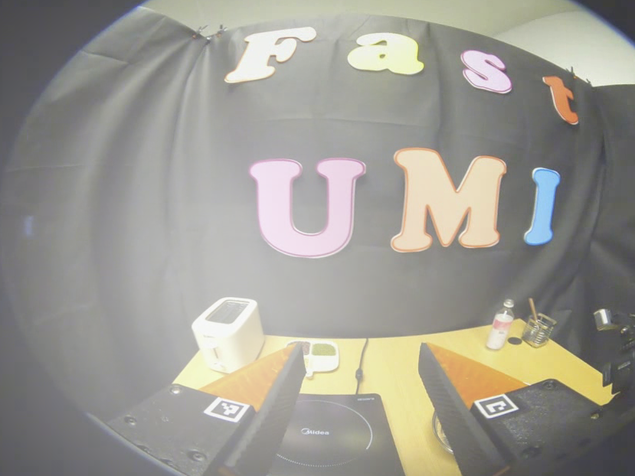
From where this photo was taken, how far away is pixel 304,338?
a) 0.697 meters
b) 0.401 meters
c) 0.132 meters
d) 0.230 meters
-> a
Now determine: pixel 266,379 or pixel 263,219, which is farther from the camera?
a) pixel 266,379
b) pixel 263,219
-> b
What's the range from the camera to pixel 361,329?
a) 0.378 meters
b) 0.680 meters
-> b
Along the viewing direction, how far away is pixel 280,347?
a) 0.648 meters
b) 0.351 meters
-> a
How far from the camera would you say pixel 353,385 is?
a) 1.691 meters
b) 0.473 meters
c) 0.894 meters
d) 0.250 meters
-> b
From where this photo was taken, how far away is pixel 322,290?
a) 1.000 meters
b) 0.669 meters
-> b
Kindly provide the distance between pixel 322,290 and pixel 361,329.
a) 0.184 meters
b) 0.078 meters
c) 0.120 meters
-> a
